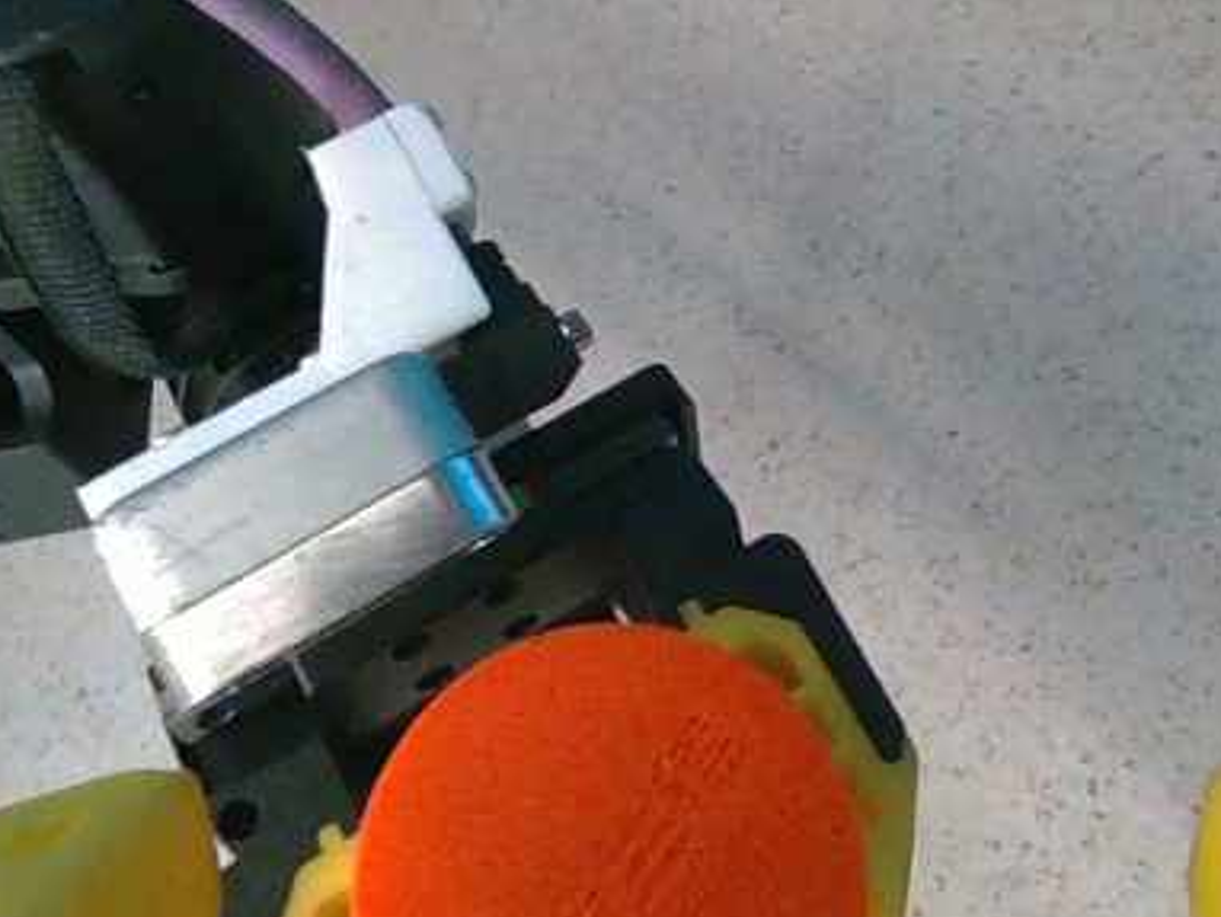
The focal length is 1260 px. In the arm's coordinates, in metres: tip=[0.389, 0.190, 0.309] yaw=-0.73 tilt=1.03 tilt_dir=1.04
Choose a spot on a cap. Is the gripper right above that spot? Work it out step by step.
Cap: pixel (618, 867)
Going straight down, the gripper lands at: (796, 886)
Offset right in the image ≈ -0.016 m
Offset up in the image ≈ 0.001 m
Image right, in the arm's axes = (cos(yaw), sin(yaw)) = (cos(-0.73), sin(-0.73)) = (0.745, -0.667)
Image up, in the arm's axes = (-sin(yaw), cos(yaw)) = (0.667, 0.745)
Move = offset right * image right + offset up * image up = -0.016 * (0.745, -0.667) + 0.001 * (0.667, 0.745) = (-0.011, 0.011) m
New position = tip + move = (0.389, 0.190) + (-0.011, 0.011) = (0.378, 0.201) m
Distance to move = sqrt((-0.011)^2 + 0.011^2) = 0.016 m
Lined up (within 0.02 m)? 0.016 < 0.02, so yes
